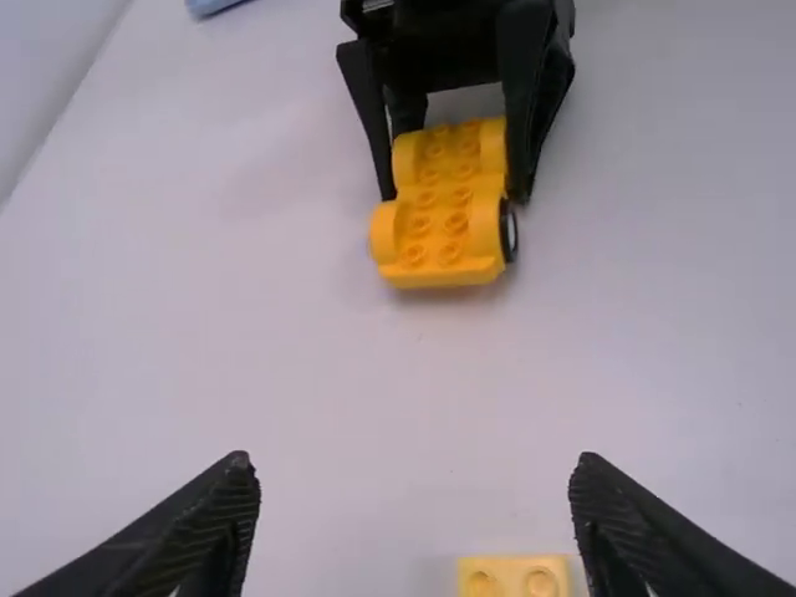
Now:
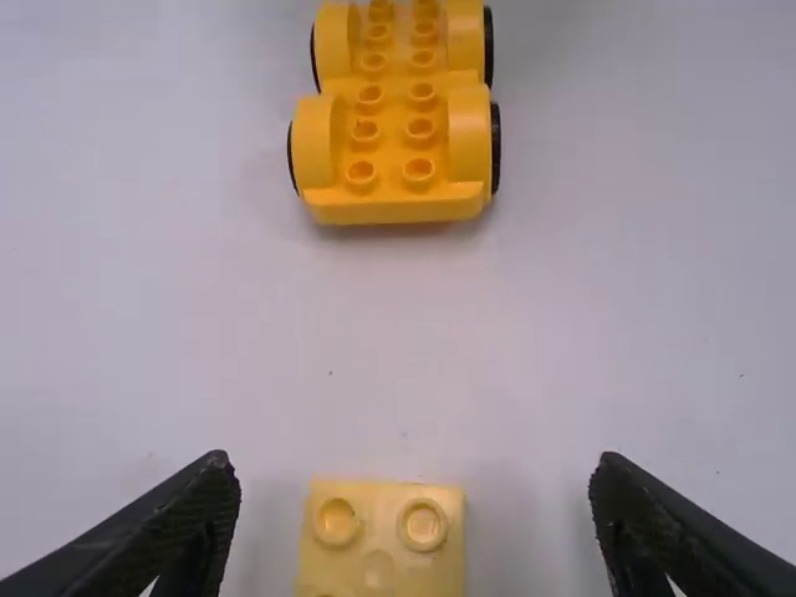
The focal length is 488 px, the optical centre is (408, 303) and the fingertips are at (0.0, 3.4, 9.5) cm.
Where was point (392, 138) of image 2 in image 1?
[436, 229]
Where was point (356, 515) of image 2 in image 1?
[493, 583]
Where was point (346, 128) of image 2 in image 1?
[407, 223]
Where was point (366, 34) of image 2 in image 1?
[428, 152]
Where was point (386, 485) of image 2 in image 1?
[510, 558]
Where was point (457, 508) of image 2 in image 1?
[562, 571]
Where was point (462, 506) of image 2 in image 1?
[565, 570]
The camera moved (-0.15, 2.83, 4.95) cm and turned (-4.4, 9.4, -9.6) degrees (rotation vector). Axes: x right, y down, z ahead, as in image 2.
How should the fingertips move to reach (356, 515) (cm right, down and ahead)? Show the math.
Same point in image 1: (493, 583)
Lens distortion: small
With the camera's turn undone = (493, 583) rotated by (4.4, -9.4, 9.6) degrees = (368, 537)
Shift in y = 537 - 515 = 22 px
Pixels from centre = 537 - 303 = 234 px
Depth = (focal length · move down - pixels from centre · move ahead) / shift = (488 · 2.83 - 234 · 4.95) / 22 = (1381.04 - 1158.3) / 22 = 222.74 / 22 = 10.1 cm
Right of the camera = (x - centre x) · depth / focal length = (356 - 408) · 10.1 / 488 = -1.1 cm
Down from the camera = (y - centre y) · depth / focal length = (515 - 303) · 10.1 / 488 = 4.4 cm
Offset = (right, down, depth) - fingertips = (-1.1, 4.4, 10.1) - (0.0, 3.4, 9.5) = (-1.1, 1.0, 0.6) cm
If I closed now, would that point be between the fingertips? maybe
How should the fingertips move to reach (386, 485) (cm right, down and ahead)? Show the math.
Same point in image 1: (510, 558)
Lens distortion: small, but the parallax is too slight for a reliable depth
Estimated depth ≈ 9.7 cm
Right of the camera = (x - centre x) · depth / focal length = (386 - 408) · 9.7 / 488 = -0.4 cm
Down from the camera = (y - centre y) · depth / focal length = (485 - 303) · 9.7 / 488 = 3.6 cm
Offset = (right, down, depth) - fingertips = (-0.4, 3.6, 9.7) - (0.0, 3.4, 9.5) = (-0.4, 0.2, 0.2) cm
If I closed now, would that point be between the fingertips? yes
